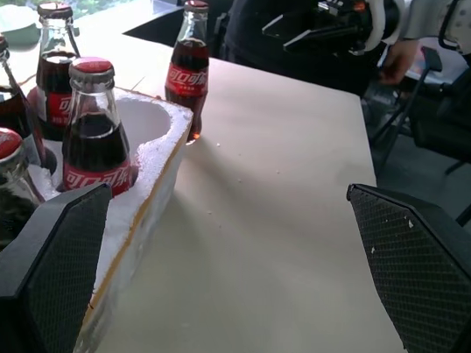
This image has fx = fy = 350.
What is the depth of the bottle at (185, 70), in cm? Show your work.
Actual span ≈ 4.5 cm
Opposite edges: (169, 69), (208, 73)
Apparent span = √((208 - 169)² + (73 - 69)²) = 39 px
Depth = focal length × actual span / apparent span = 350 × 4.5 / 39 = 40.4 cm
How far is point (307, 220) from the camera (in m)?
0.388
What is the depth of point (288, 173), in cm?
44.5
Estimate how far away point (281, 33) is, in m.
0.436
